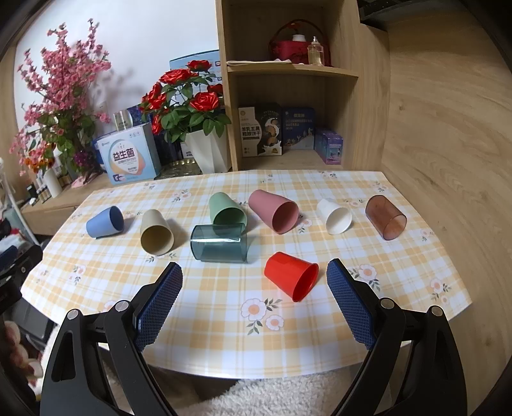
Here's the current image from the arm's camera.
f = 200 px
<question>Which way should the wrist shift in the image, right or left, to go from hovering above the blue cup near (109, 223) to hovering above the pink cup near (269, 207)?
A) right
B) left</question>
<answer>A)</answer>
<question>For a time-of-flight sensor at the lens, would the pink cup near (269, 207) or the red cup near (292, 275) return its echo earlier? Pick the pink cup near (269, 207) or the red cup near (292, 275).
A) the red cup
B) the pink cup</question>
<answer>A)</answer>
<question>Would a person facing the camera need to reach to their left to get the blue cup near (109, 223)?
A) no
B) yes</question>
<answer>A)</answer>
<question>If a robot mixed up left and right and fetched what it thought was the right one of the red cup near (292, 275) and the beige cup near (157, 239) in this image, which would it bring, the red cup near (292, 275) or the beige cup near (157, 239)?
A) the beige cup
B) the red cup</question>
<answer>A)</answer>
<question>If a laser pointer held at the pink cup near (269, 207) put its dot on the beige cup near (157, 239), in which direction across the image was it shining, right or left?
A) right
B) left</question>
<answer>B)</answer>
